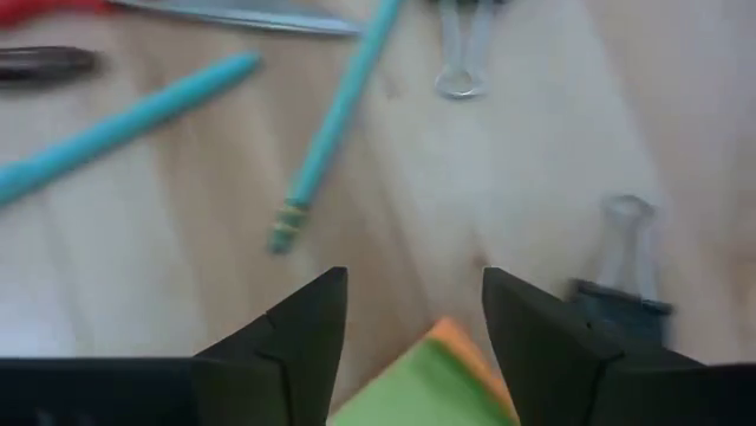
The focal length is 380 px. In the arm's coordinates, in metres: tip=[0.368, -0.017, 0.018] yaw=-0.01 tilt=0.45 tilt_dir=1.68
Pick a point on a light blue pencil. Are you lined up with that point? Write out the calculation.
Light blue pencil: pixel (27, 173)
Going straight down, the gripper lands at: (413, 273)
Error right in the image: about -0.141 m
Error up in the image: about 0.037 m
Image right, in the arm's axes = (cos(yaw), sin(yaw)) = (cos(-0.01), sin(-0.01)) = (1.000, -0.010)
Image up, in the arm's axes = (-sin(yaw), cos(yaw)) = (0.010, 1.000)
Move = error right * image right + error up * image up = -0.141 * (1.000, -0.010) + 0.037 * (0.010, 1.000) = (-0.141, 0.038) m
Goal = tip + move = (0.368, -0.017) + (-0.141, 0.038) = (0.227, 0.021) m
Distance to move = sqrt((-0.141)^2 + 0.038^2) = 0.146 m
Lined up (within 0.02 m)? 0.146 >= 0.02, so no
